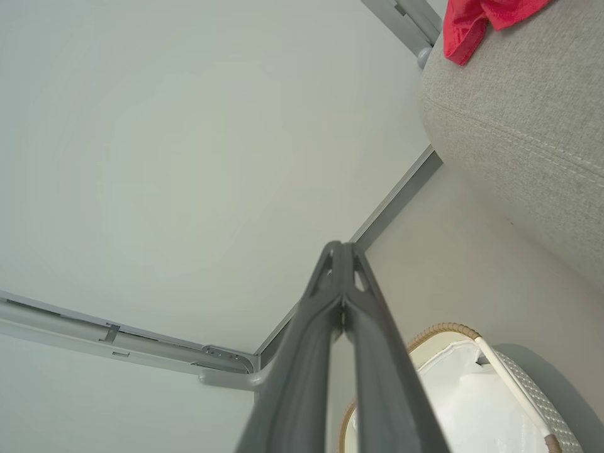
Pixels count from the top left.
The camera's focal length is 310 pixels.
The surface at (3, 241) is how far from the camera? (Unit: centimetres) ~70.4 cm
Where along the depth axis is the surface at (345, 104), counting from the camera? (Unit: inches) ~24.6 in
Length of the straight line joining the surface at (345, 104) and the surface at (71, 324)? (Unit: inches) ~33.1 in
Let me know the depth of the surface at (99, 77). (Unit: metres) ~0.562 m
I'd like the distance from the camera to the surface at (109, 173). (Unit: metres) ~0.657 m
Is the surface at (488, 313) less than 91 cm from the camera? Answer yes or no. yes
